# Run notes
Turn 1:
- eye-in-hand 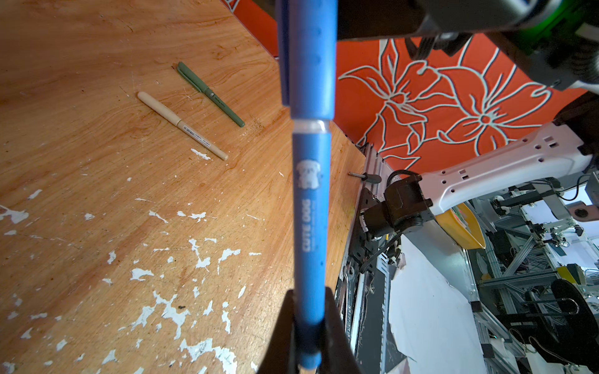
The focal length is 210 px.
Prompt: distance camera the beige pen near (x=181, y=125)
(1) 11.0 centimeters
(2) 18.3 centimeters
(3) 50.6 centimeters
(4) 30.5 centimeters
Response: 4

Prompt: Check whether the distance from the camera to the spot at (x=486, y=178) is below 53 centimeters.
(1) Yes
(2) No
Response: 1

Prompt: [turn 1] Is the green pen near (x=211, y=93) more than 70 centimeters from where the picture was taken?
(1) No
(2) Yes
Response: 1

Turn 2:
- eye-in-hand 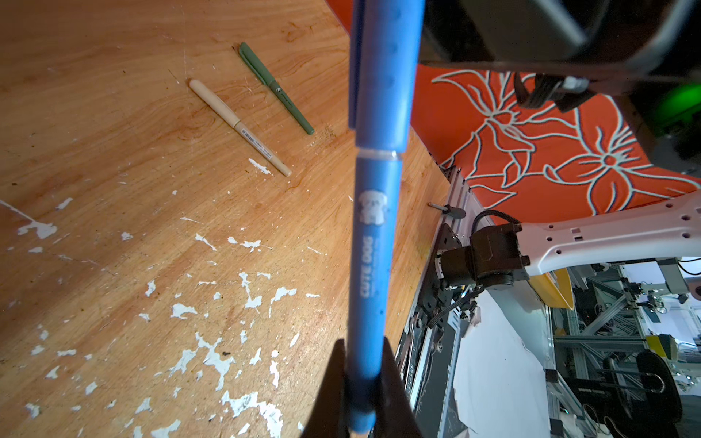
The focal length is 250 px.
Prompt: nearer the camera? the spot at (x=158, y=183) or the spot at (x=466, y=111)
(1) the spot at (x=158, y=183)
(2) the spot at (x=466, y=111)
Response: 1

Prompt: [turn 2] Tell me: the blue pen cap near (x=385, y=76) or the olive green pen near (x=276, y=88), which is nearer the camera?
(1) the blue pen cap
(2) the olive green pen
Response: 1

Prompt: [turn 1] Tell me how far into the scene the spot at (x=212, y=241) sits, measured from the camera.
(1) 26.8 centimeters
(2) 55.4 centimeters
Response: 1

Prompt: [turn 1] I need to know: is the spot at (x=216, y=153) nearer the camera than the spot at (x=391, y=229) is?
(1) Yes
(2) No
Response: 1

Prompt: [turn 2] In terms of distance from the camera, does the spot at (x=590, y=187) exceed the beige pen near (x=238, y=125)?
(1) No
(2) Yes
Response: 2

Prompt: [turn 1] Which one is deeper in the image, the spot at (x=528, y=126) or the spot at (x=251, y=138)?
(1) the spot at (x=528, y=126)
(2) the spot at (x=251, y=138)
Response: 1

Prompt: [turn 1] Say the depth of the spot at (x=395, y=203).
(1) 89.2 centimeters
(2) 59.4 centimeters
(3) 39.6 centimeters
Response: 3

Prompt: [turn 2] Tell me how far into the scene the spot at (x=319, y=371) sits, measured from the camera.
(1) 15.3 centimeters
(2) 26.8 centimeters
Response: 2

